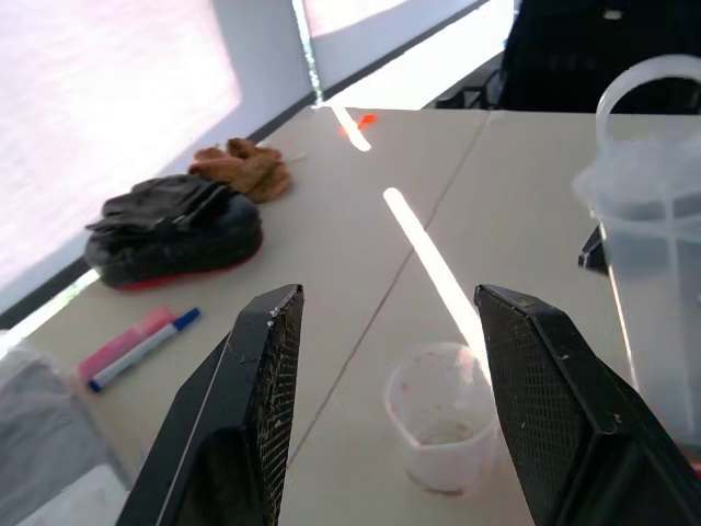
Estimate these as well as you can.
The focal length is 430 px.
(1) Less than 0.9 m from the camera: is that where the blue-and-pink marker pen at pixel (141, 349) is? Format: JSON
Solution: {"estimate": true}
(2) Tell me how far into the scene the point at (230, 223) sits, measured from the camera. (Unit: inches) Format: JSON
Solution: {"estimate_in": 20.9}
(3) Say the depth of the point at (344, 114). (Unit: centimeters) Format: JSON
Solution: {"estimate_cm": 86.3}
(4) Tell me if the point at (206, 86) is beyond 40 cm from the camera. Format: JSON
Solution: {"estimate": true}
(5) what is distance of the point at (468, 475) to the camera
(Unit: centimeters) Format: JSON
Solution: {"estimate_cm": 28.3}
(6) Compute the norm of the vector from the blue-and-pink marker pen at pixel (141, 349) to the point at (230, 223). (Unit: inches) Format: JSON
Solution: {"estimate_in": 7.0}
